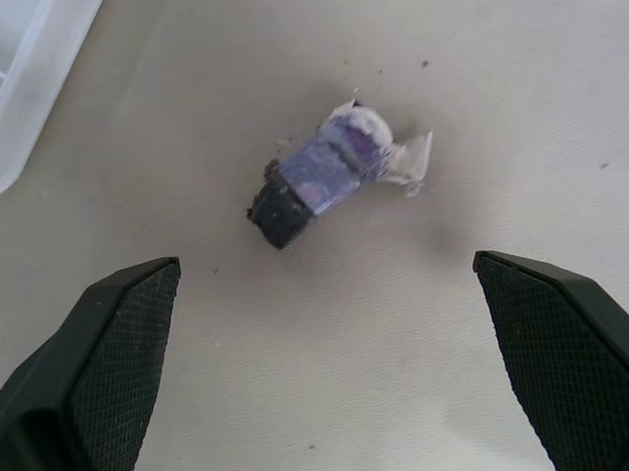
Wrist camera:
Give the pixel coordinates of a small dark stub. x=322, y=174
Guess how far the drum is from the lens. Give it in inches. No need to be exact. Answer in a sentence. I'd need a view that shows the drum, and this one doesn't.
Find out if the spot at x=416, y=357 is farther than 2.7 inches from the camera Yes.
